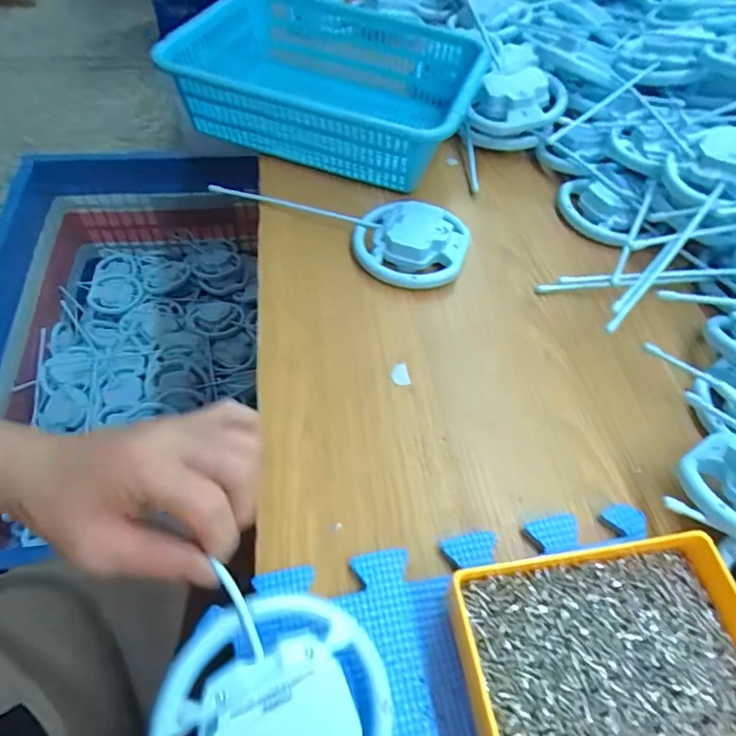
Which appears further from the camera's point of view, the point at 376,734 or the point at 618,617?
the point at 618,617

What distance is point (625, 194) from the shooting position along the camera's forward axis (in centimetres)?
47.3

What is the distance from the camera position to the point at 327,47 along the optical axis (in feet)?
1.990

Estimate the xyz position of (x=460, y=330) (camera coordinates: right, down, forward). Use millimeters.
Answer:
(77, -31, 413)

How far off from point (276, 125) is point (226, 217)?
75.4 centimetres

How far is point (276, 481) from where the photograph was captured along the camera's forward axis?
324 mm

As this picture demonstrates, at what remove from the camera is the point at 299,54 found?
62.4 centimetres

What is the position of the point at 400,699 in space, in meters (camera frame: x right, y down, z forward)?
(0.016, 0.167, 0.249)

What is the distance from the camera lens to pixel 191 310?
1.019 m

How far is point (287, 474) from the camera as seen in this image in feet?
1.071

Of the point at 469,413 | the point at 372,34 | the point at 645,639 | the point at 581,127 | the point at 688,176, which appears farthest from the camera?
the point at 372,34

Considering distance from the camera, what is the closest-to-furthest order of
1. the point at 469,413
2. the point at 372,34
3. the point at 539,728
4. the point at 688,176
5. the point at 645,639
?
the point at 539,728, the point at 645,639, the point at 469,413, the point at 688,176, the point at 372,34

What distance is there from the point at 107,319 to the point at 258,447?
892mm

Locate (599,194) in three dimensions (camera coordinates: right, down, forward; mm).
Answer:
(226, -169, 484)

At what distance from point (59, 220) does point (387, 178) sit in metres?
0.968

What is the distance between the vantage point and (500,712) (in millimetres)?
223

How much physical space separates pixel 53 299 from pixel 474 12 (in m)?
1.033

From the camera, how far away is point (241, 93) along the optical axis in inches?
17.47

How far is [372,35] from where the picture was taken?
2.059 feet

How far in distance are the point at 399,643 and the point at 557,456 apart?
175 mm

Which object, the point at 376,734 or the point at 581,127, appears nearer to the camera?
the point at 376,734

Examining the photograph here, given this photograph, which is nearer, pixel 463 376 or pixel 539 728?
pixel 539 728

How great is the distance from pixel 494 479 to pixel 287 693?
0.615 ft
